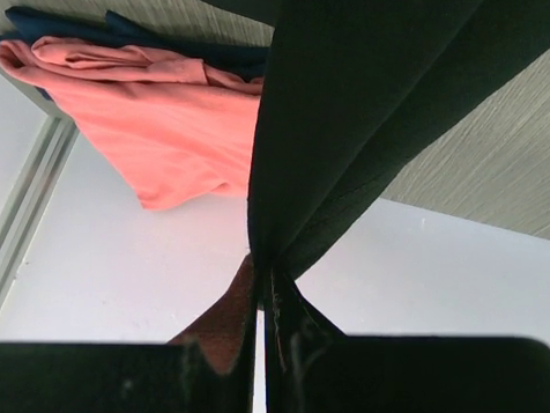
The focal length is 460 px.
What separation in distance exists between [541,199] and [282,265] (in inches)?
13.48

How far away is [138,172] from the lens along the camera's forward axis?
46.6cm

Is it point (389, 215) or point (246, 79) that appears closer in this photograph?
point (246, 79)

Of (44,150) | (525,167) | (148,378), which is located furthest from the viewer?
(44,150)

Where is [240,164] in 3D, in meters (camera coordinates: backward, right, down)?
(-0.391, -0.029, -0.036)

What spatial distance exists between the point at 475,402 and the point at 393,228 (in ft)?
1.572

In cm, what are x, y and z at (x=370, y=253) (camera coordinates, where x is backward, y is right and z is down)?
(-49.2, 10.3, 5.1)

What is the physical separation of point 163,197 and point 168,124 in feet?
0.624

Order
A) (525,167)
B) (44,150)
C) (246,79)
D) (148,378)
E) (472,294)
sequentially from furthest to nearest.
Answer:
(44,150), (472,294), (525,167), (246,79), (148,378)

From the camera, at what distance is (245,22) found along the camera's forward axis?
26.6cm

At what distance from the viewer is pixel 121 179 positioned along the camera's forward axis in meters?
0.543

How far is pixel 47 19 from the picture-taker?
311 millimetres

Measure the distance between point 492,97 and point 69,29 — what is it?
279 mm

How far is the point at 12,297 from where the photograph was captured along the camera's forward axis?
20.22 inches

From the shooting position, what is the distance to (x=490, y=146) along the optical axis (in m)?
0.322

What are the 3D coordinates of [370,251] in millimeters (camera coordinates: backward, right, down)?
(-492, 103, 49)

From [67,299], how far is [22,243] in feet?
0.285

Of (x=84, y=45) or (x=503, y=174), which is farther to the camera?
(x=503, y=174)

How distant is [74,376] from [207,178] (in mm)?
432

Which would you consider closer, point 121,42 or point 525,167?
point 121,42

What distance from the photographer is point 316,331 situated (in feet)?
0.268

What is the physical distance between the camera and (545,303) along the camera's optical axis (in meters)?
0.465

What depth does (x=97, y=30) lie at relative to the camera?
0.304 metres
